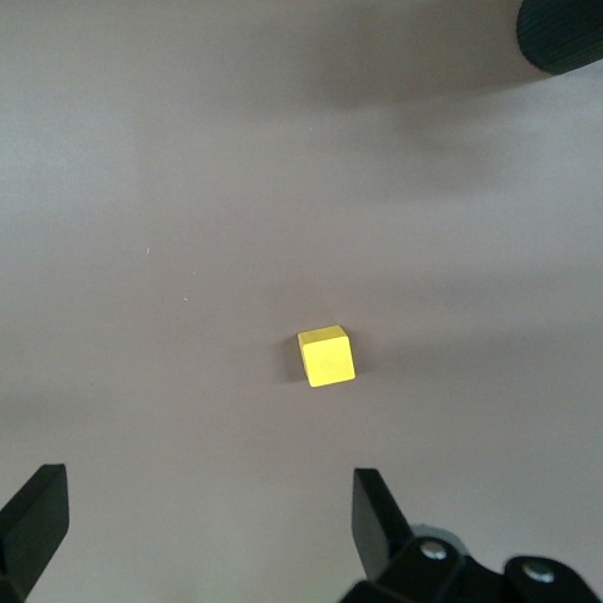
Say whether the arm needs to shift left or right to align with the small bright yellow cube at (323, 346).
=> Right.
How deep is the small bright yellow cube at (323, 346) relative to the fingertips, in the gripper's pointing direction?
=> Roughly 35.1 centimetres.
